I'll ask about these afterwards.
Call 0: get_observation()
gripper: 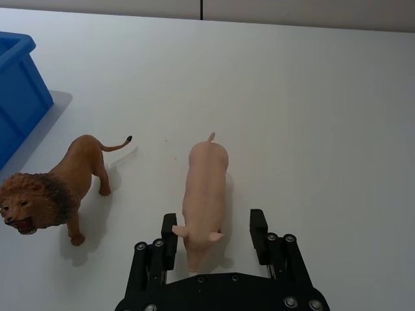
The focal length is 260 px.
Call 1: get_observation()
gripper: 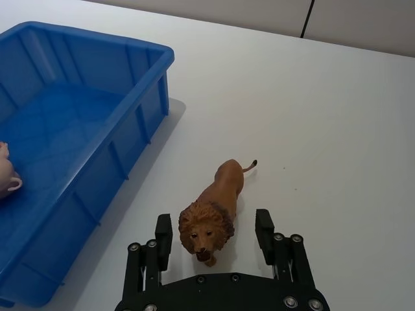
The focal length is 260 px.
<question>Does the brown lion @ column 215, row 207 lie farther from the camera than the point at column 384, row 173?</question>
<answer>no</answer>
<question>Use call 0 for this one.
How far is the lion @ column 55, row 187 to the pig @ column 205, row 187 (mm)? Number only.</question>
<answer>89</answer>
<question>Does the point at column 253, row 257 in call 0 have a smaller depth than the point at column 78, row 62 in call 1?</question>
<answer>yes</answer>
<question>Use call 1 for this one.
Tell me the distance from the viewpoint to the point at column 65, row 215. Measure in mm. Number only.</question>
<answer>159</answer>
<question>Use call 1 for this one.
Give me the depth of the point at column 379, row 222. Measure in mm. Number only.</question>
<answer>218</answer>
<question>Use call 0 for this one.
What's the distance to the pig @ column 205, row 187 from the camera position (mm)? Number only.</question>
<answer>166</answer>
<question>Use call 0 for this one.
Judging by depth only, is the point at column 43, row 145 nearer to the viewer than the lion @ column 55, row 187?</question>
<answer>no</answer>
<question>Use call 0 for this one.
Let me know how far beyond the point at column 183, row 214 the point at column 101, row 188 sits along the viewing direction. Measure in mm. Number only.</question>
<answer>47</answer>
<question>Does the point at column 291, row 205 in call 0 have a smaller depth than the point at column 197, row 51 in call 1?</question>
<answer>yes</answer>
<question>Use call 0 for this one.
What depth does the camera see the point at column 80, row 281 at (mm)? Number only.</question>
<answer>169</answer>
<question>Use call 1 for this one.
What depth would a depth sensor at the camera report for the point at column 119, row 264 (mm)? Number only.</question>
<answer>188</answer>
